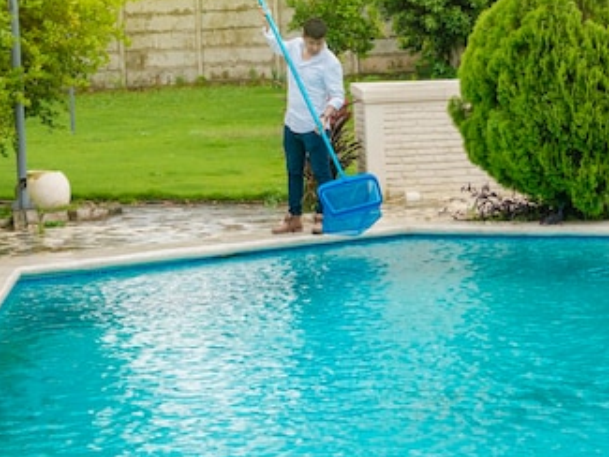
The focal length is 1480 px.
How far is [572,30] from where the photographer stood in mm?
11680

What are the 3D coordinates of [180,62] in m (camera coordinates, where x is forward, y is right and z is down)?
(32.19, -2.67, -3.58)

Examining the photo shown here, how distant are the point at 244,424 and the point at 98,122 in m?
18.8

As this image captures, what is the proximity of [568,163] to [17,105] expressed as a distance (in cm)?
501

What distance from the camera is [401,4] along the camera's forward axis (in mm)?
27793

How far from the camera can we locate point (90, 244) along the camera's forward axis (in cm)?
1197

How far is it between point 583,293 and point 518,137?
249cm

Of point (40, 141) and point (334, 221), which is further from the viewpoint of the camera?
point (40, 141)

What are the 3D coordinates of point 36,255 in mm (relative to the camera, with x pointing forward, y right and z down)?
(11405, -2029, 205)

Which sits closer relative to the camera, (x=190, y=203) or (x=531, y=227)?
(x=531, y=227)

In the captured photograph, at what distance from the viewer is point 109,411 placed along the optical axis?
23.5 feet

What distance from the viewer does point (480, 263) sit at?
11.0 metres

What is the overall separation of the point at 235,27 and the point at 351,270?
22.0 metres

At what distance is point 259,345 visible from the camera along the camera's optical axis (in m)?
8.41

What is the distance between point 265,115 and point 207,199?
1038 centimetres

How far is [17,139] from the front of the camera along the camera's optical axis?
45.2 feet

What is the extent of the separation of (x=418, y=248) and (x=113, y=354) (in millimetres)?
3923

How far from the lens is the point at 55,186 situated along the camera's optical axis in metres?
14.1

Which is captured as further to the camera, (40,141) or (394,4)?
(394,4)

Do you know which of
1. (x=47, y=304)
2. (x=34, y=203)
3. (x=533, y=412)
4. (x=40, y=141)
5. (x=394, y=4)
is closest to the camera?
(x=533, y=412)

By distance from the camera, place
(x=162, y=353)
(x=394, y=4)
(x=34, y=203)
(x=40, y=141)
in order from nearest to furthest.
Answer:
(x=162, y=353)
(x=34, y=203)
(x=40, y=141)
(x=394, y=4)

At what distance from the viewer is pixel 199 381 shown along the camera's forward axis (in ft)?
25.0

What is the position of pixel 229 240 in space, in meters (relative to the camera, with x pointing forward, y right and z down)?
(11.81, -0.59, 0.10)
